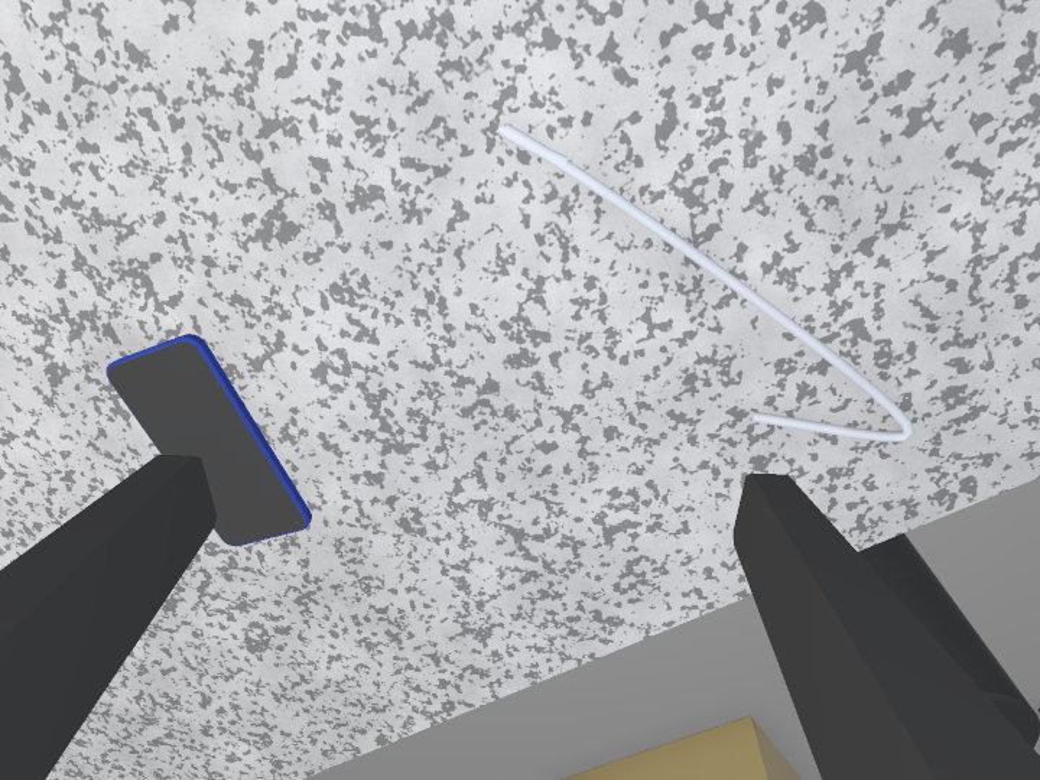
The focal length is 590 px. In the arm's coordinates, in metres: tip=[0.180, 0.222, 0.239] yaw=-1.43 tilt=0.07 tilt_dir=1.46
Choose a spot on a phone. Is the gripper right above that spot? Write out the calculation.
Phone: at (214, 431)
Where the gripper would land: (546, 233)
Gap right in the picture ≈ -0.199 m
Gap up in the picture ≈ -0.126 m
Picture right, in the arm's axes = (cos(yaw), sin(yaw)) = (cos(-1.43), sin(-1.43)) = (0.140, -0.990)
Picture up, in the arm's axes = (-sin(yaw), cos(yaw)) = (0.990, 0.140)
Move = gap right × picture right + gap up × picture up = -0.199 × (0.140, -0.990) + (-0.126) × (0.990, 0.140) = (-0.153, 0.179) m
New position = tip + move = (0.180, 0.222) + (-0.153, 0.179) = (0.027, 0.401) m
Distance to move = √((-0.153)² + 0.179²) = 0.235 m
Lined up (within 0.02 m)? 0.235 ≥ 0.02, so no
